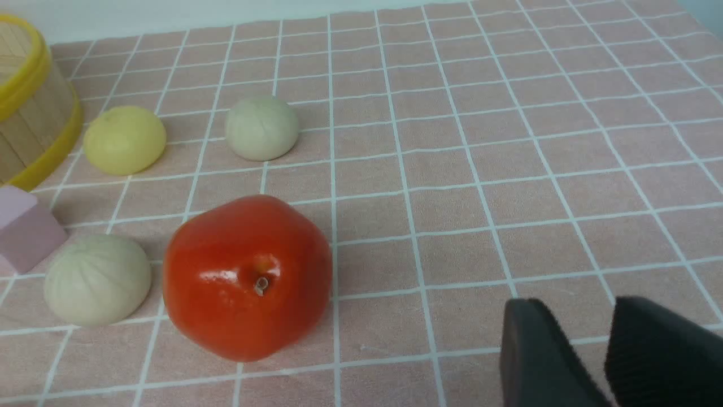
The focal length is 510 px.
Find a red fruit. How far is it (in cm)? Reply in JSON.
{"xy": [248, 277], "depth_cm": 21.2}
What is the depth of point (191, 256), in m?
0.217
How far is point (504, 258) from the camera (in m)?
0.293
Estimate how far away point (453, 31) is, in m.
0.489
